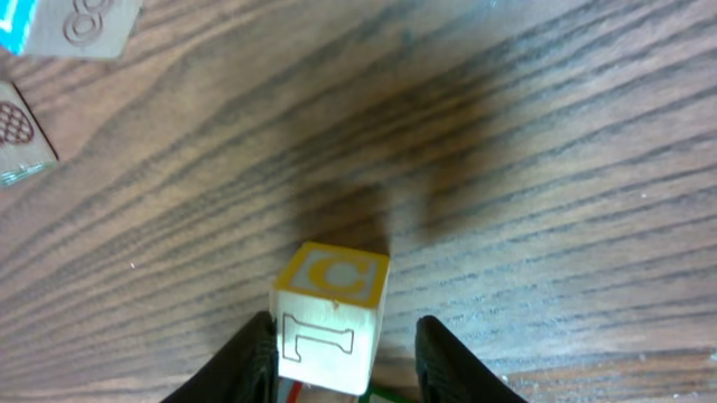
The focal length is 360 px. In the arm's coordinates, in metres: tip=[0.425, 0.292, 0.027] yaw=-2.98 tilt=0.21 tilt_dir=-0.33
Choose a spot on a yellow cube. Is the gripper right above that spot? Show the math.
Yellow cube: at (329, 287)
Going straight down, the gripper lands at: (354, 333)
Error right in the picture ≈ -0.006 m
Error up in the picture ≈ 0.012 m
Picture right, in the arm's axes = (cos(yaw), sin(yaw)) = (cos(-2.98), sin(-2.98)) = (-0.987, -0.161)
Picture up, in the arm's axes = (-sin(yaw), cos(yaw)) = (0.161, -0.987)
Move = error right * picture right + error up * picture up = -0.006 * (-0.987, -0.161) + 0.012 * (0.161, -0.987) = (0.008, -0.011) m
New position = tip + move = (0.425, 0.292) + (0.008, -0.011) = (0.433, 0.281) m
Length of the move = sqrt(0.008^2 + (-0.011)^2) = 0.014 m
Lined up (within 0.02 m)? 0.014 < 0.02, so yes
